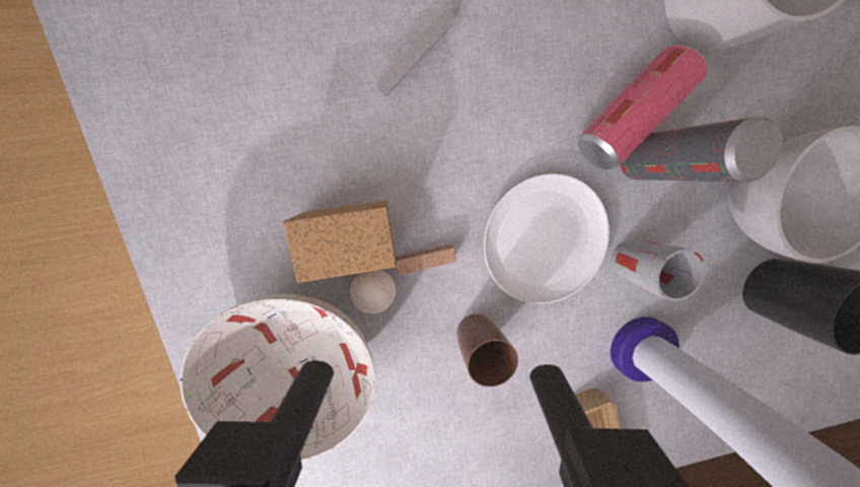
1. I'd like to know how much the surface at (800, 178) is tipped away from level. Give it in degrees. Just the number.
51
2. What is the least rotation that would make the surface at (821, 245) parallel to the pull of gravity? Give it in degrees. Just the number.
9
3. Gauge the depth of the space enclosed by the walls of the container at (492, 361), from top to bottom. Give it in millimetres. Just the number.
68
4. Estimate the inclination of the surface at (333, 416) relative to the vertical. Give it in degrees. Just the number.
28
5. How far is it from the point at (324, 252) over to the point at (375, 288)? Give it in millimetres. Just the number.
70
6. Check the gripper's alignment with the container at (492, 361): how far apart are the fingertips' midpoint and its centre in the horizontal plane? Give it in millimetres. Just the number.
153
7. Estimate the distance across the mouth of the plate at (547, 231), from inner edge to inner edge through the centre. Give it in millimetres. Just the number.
155
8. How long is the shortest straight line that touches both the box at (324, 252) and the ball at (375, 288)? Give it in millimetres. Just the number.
12
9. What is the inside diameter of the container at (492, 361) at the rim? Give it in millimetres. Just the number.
54
